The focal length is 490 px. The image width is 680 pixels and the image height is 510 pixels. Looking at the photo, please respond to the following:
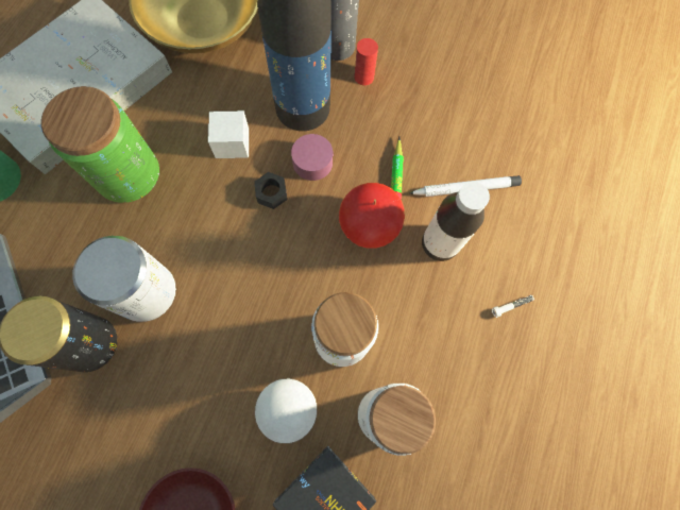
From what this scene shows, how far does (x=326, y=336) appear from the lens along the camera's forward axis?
18.60 inches

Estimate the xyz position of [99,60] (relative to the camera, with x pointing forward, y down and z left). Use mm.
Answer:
(656, -260, 321)

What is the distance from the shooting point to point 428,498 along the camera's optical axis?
0.54 metres

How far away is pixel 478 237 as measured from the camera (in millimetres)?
634

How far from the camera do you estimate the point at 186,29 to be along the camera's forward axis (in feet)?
2.34

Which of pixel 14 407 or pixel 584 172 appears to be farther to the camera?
pixel 584 172

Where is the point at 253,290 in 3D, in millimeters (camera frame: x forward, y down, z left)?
(607, 44, 107)

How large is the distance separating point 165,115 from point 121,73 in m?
0.07

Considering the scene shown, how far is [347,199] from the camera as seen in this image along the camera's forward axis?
0.58 m

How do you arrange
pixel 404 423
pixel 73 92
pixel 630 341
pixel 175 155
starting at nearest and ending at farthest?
pixel 404 423
pixel 73 92
pixel 630 341
pixel 175 155

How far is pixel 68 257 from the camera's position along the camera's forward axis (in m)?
0.61

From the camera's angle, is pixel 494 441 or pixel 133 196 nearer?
pixel 494 441

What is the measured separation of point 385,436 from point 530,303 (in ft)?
0.95

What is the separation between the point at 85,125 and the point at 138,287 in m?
0.18

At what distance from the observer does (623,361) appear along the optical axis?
1.944 feet

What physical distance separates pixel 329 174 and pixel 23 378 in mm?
436

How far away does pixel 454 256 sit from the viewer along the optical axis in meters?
0.62
